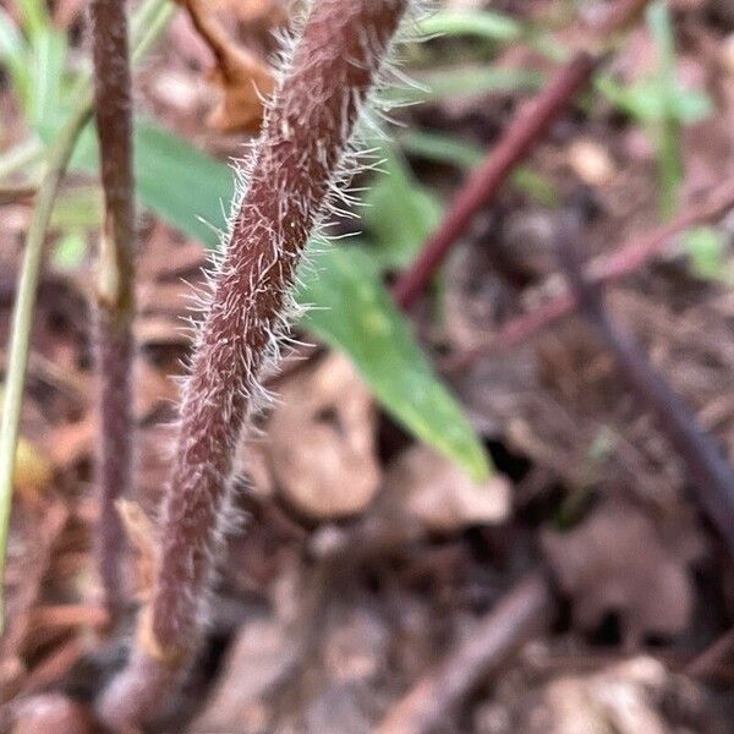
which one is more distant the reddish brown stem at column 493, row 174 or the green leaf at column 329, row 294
Probably the reddish brown stem.
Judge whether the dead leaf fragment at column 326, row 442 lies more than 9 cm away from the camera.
yes
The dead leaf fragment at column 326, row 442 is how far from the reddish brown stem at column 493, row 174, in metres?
roughly 0.050 m
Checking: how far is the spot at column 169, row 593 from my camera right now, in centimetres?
15.3 cm or so.
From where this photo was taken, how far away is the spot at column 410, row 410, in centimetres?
It's about 17.1 cm away.
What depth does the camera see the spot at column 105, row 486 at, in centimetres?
Depth: 16.8 cm.
